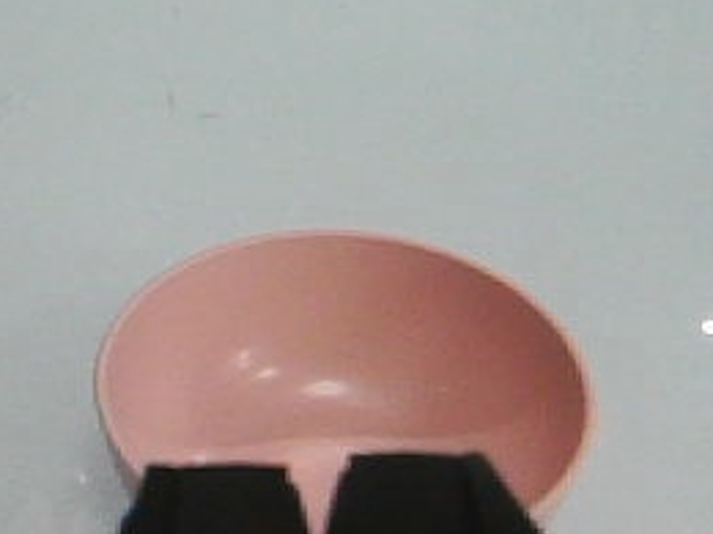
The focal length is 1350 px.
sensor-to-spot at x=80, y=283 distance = 48.8cm.
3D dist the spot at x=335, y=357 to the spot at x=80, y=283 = 12.0cm.
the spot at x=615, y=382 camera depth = 46.6cm.
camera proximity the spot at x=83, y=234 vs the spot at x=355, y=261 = The spot at x=355, y=261.
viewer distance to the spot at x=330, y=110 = 60.3cm.
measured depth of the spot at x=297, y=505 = 10.8cm.
